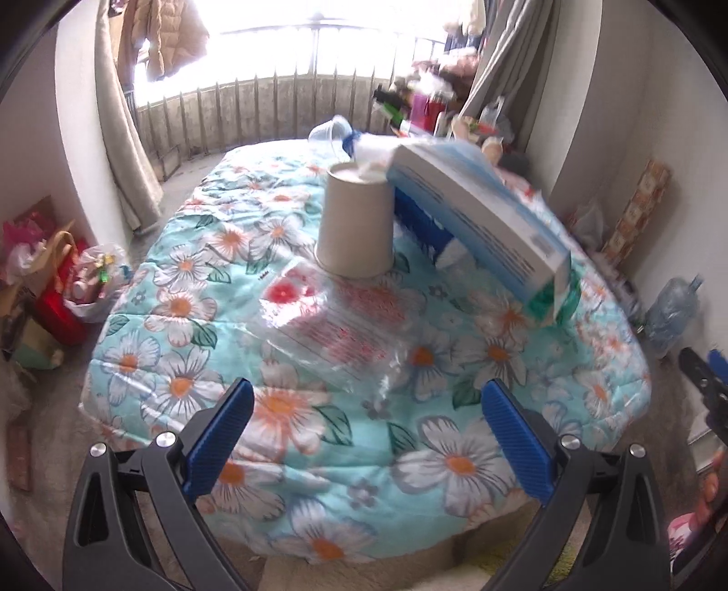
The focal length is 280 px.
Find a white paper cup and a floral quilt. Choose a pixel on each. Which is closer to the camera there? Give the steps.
White paper cup: at (357, 218), depth ≈ 19.9 cm
Floral quilt: at (367, 452), depth ≈ 14.4 cm
Comparison: 14.4 < 19.9
Answer: floral quilt
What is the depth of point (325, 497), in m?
0.12
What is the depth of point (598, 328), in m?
0.24
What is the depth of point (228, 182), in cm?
34.9
